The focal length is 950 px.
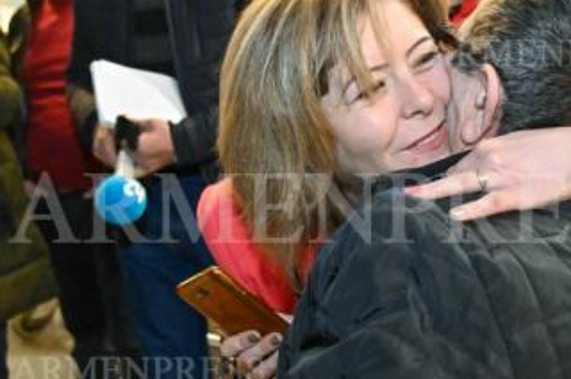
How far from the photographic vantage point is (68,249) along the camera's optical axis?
10.0 feet

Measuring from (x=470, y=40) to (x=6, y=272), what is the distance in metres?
1.66

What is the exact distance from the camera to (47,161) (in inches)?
119

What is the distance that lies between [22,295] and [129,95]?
2.00ft

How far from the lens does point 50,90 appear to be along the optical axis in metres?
3.07

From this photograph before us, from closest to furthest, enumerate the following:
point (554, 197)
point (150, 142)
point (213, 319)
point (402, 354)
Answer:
point (402, 354) < point (554, 197) < point (213, 319) < point (150, 142)

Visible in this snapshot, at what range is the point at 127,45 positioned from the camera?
2.37 meters

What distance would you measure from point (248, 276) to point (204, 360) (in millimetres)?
918

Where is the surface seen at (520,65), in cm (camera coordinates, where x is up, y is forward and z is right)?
(13, 99, 25)

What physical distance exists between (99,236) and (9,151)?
0.47 meters

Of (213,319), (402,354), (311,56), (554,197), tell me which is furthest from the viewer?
(213,319)

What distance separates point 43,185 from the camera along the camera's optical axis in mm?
3005

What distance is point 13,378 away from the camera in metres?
4.06

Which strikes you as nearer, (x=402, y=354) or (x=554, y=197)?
(x=402, y=354)

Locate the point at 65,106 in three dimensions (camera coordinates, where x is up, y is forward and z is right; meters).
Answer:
(0.26, 3.03, -0.69)

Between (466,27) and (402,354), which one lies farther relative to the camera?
(466,27)

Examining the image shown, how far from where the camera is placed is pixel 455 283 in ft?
2.51

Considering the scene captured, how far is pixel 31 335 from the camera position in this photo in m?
4.82

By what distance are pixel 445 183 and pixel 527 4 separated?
231 mm

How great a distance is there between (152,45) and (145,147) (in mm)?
323

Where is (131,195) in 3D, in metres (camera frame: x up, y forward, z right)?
(-0.01, 2.09, -0.33)

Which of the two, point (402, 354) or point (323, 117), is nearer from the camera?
point (402, 354)

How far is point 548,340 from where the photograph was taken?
792mm
